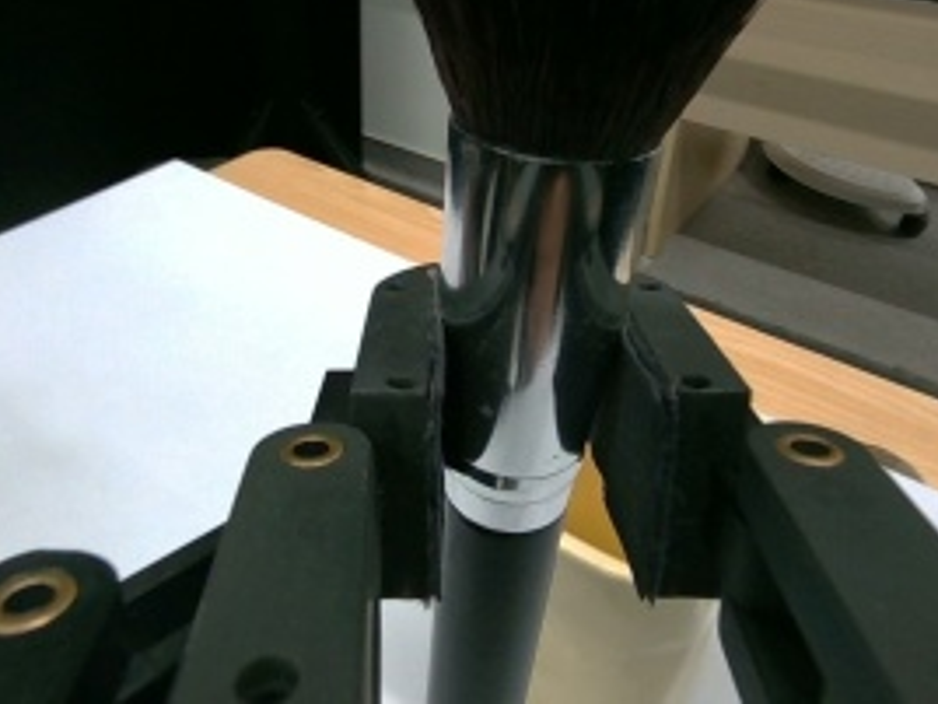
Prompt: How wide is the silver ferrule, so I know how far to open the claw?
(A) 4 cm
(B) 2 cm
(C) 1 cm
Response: (B)

